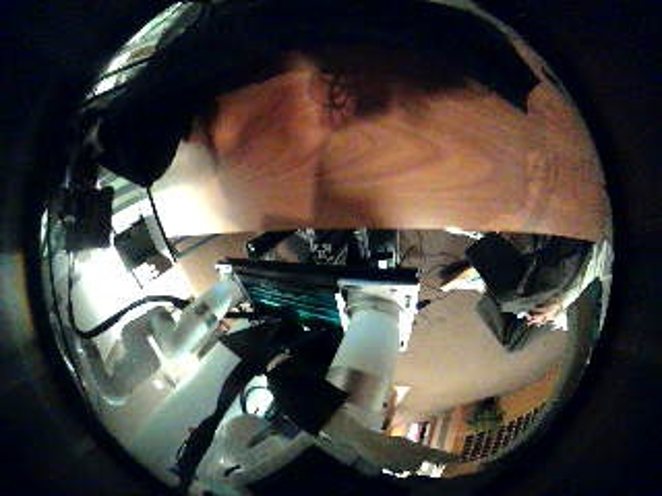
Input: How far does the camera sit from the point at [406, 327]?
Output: 24.0 cm.
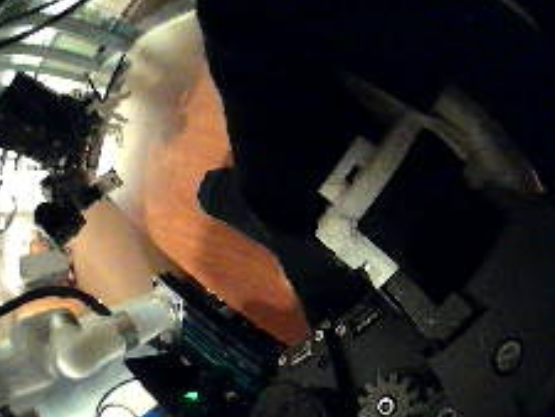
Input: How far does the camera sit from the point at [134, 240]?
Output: 162.8 cm.
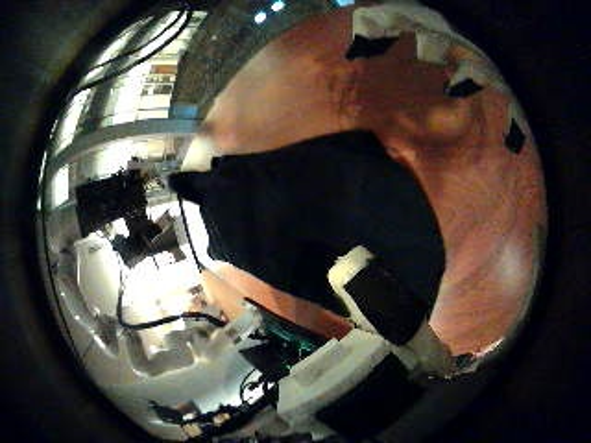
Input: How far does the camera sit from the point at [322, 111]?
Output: 14.5 cm.
